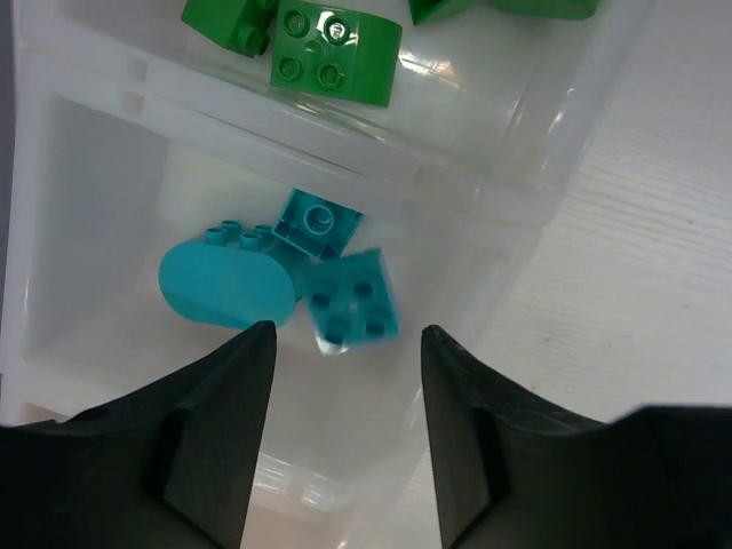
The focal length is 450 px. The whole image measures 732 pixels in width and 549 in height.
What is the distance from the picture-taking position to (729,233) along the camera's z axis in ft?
0.655

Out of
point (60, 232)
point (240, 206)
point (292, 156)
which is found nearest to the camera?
point (292, 156)

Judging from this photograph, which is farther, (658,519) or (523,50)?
(523,50)

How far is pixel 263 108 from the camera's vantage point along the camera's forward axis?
0.128 meters

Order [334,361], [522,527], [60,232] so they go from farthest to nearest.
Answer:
[334,361] → [60,232] → [522,527]

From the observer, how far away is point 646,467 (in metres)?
0.038

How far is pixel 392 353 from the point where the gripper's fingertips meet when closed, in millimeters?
91

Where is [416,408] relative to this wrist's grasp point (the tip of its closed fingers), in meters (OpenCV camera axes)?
(0.030, 0.039, 0.049)

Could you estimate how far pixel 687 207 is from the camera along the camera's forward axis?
198mm

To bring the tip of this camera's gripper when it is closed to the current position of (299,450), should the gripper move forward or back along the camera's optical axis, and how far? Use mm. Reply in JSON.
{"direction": "forward", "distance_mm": 33}

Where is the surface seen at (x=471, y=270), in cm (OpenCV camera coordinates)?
(4.3, -0.5, 17.5)

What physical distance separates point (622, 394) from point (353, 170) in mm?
196

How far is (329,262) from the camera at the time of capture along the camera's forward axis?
7.91 inches

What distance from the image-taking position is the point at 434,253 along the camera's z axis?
21.3cm

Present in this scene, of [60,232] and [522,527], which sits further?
[60,232]

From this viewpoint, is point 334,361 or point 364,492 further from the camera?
point 334,361

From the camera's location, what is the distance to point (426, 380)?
5.49 inches

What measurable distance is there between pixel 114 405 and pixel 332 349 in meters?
0.131

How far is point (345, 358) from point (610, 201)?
0.149m

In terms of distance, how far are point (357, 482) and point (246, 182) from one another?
0.140m

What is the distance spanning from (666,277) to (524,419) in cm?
18.3

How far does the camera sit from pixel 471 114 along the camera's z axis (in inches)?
7.54

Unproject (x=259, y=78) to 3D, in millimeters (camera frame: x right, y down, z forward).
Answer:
(-44, -88, 192)

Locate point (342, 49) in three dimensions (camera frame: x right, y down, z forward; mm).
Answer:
(-7, -86, 164)

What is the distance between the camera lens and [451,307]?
18.8 cm

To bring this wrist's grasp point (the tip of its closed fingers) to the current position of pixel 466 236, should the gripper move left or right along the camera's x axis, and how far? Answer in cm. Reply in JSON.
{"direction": "right", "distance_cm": 3.9}
